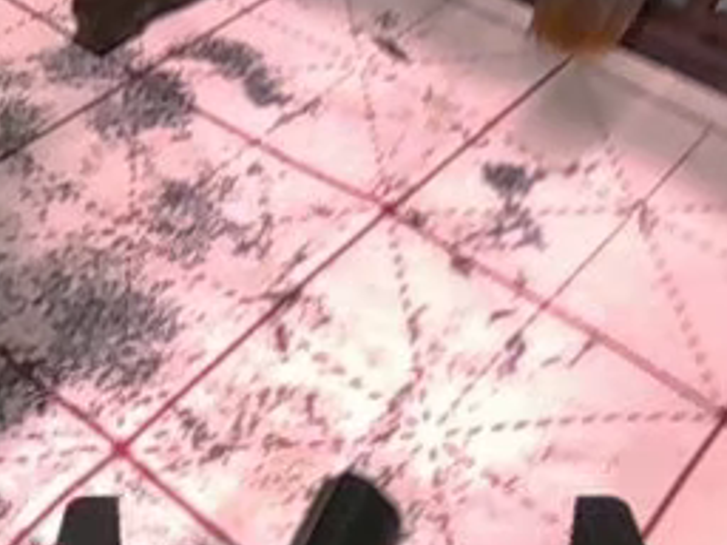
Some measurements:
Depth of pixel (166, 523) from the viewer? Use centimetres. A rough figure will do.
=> The estimated depth of pixel (166, 523) from the camera is 24 cm.
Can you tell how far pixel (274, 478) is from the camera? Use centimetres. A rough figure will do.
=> Seen from the camera, pixel (274, 478) lies at a depth of 25 cm.
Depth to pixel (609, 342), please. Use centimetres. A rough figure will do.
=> The camera is separated from pixel (609, 342) by 29 cm.
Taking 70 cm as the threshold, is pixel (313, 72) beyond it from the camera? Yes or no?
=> No.
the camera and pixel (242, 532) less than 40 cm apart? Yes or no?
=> Yes.
